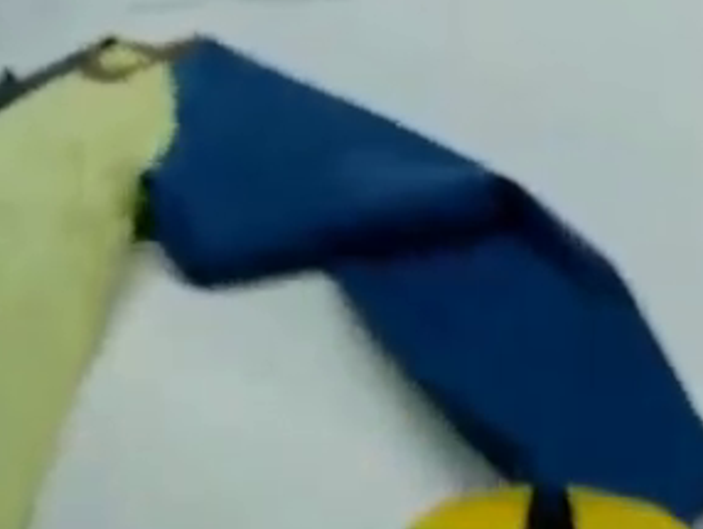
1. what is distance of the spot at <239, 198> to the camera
Approx. 23.5 centimeters.
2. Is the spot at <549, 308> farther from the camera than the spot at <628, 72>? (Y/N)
N.
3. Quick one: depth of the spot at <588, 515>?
Approx. 8.6 centimeters.
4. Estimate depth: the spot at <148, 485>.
Approx. 15.7 centimeters.
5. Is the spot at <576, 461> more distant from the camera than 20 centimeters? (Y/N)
N.
